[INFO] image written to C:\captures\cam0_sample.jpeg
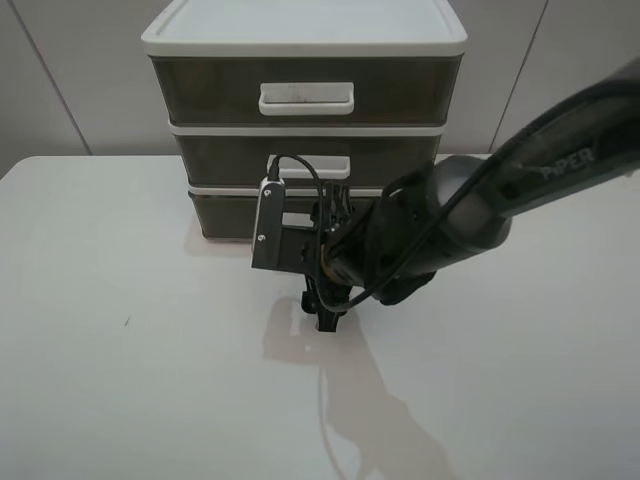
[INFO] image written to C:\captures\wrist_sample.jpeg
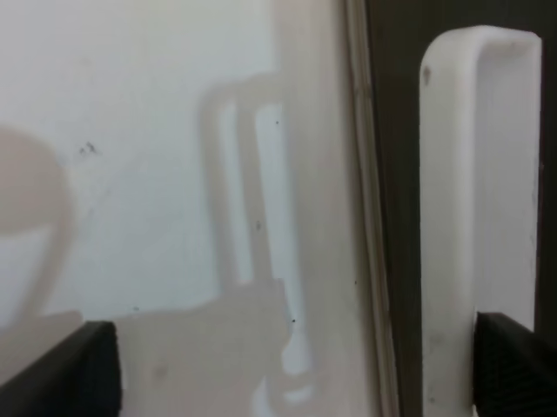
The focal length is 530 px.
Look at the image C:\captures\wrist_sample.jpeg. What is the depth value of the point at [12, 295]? Roughly 0.123 m
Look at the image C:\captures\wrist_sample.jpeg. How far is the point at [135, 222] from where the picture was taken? Roughly 0.140 m
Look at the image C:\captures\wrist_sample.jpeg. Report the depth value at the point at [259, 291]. Roughly 0.168 m
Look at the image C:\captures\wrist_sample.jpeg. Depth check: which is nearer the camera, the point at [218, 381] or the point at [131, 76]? The point at [131, 76]
